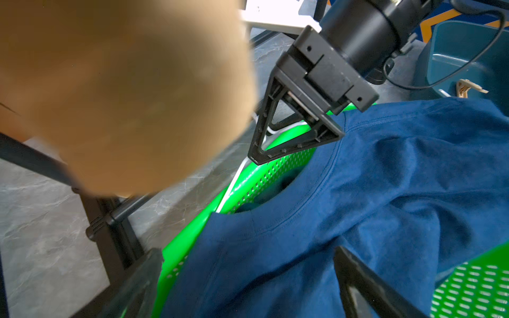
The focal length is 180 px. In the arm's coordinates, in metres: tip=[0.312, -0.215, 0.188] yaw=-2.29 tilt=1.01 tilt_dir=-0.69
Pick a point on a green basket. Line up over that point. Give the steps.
Green basket: at (257, 177)
Going straight down, the gripper lands at: (253, 262)
Offset right in the picture ≈ 0.005 m
Offset up in the picture ≈ 0.082 m
Picture right, in the arm's axes = (cos(yaw), sin(yaw)) = (cos(-2.29), sin(-2.29)) = (-0.659, -0.752)
Picture up, in the arm's axes = (-sin(yaw), cos(yaw)) = (0.752, -0.659)
Move = offset right * picture right + offset up * picture up = 0.005 * (-0.659, -0.752) + 0.082 * (0.752, -0.659) = (0.058, -0.058) m
Target = tip + move = (0.312, -0.215) + (0.058, -0.058) = (0.370, -0.273) m
Distance to move = sqrt(0.058^2 + (-0.058)^2) = 0.082 m
Already lined up (within 0.02 m)? 0.082 >= 0.02, so no
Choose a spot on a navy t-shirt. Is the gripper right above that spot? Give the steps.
Navy t-shirt: at (400, 192)
Going straight down, the gripper lands at: (253, 262)
Offset right in the picture ≈ 0.142 m
Offset up in the picture ≈ 0.054 m
Picture right, in the arm's axes = (cos(yaw), sin(yaw)) = (cos(-2.29), sin(-2.29)) = (-0.659, -0.752)
Picture up, in the arm's axes = (-sin(yaw), cos(yaw)) = (0.752, -0.659)
Move = offset right * picture right + offset up * picture up = 0.142 * (-0.659, -0.752) + 0.054 * (0.752, -0.659) = (-0.053, -0.142) m
Target = tip + move = (0.312, -0.215) + (-0.053, -0.142) = (0.259, -0.357) m
Distance to move = sqrt((-0.053)^2 + (-0.142)^2) = 0.152 m
Lined up (within 0.02 m)? 0.152 >= 0.02, so no
